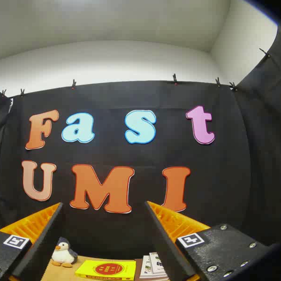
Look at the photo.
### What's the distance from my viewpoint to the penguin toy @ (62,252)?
46.1 centimetres

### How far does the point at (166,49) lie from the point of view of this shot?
167.1 centimetres

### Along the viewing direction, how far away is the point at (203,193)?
74.3 centimetres

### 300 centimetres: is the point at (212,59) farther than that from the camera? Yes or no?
No

